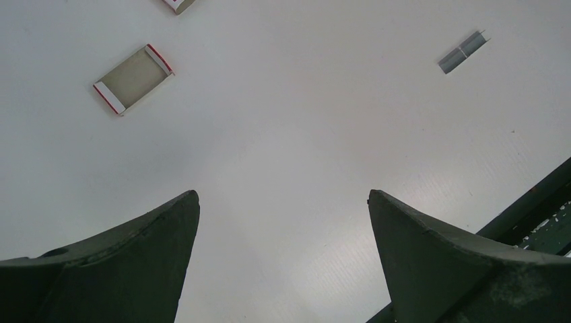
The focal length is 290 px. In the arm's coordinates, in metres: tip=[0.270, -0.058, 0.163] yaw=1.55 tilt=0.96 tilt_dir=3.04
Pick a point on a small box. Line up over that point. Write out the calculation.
Small box: pixel (143, 70)
Going straight down, the gripper lands at: (268, 191)
Offset right in the picture ≈ -0.127 m
Offset up in the picture ≈ 0.121 m
Picture right, in the arm's axes = (cos(yaw), sin(yaw)) = (cos(1.55), sin(1.55)) = (0.021, 1.000)
Picture up, in the arm's axes = (-sin(yaw), cos(yaw)) = (-1.000, 0.021)
Move = offset right × picture right + offset up × picture up = -0.127 × (0.021, 1.000) + 0.121 × (-1.000, 0.021) = (-0.124, -0.124) m
New position = tip + move = (0.270, -0.058) + (-0.124, -0.124) = (0.146, -0.182) m
Distance to move = √((-0.124)² + (-0.124)²) = 0.175 m
Already lined up (within 0.02 m)? 0.175 ≥ 0.02, so no
